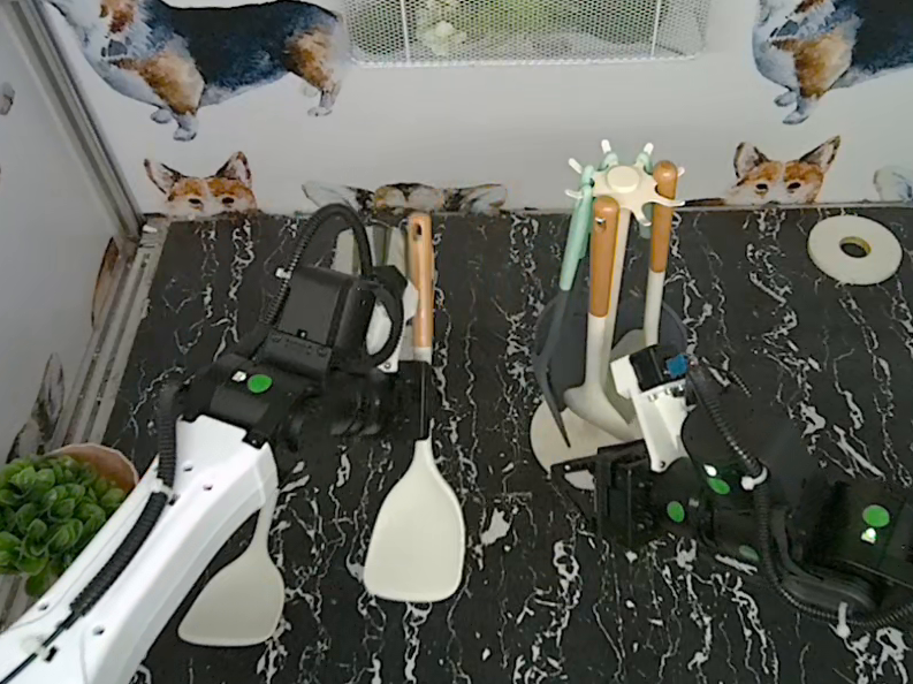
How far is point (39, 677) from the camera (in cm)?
41.5
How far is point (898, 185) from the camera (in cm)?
126.1
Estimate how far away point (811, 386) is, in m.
1.050
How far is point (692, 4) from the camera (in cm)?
98.9
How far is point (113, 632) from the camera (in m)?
0.437
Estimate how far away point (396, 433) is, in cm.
70.6
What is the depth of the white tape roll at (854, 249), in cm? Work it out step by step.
Real span ≈ 12.7 cm
Edges: (807, 249), (900, 249)
Span in the image = 900 - 807 = 93 px
Focal length ≈ 860 px
Distance from the camera = focal length × real span / span in the image = 860 × 12.7 / 93 = 117.4 cm
